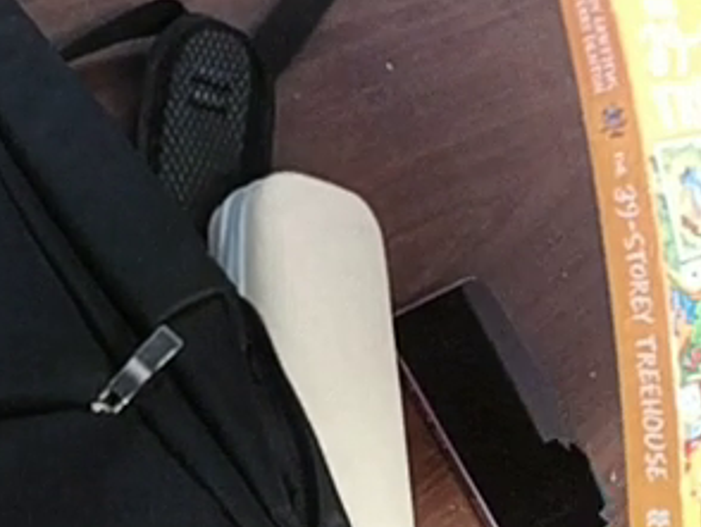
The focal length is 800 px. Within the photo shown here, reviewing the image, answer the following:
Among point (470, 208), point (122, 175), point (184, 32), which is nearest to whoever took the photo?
point (122, 175)

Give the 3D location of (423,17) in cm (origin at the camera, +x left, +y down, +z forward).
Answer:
(-5.0, -16.1, 51.4)

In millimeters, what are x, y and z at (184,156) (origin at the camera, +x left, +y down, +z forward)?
(78, -51, 370)

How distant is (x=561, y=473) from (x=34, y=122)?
0.292 metres

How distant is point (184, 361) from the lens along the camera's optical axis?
0.254 m

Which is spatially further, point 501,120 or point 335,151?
point 501,120

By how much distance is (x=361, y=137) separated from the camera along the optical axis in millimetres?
440

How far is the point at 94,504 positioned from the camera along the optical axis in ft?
0.694

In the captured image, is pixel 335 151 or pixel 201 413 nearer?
pixel 201 413

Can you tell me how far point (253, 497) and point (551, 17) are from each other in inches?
18.22

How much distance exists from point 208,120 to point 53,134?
112mm

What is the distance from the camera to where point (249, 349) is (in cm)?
26.8

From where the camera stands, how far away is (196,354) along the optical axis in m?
0.258

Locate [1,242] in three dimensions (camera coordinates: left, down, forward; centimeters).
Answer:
(11.9, -0.7, 25.6)

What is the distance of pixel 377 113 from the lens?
1.492ft

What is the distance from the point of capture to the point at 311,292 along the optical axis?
0.320 meters

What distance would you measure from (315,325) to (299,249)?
0.034m

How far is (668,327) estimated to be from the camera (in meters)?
0.245

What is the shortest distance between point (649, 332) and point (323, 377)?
4.78 inches

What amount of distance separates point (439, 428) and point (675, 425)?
0.144 metres

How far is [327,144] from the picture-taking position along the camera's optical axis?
42.9cm

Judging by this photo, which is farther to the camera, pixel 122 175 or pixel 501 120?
pixel 501 120

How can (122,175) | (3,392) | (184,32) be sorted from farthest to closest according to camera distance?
(184,32), (122,175), (3,392)
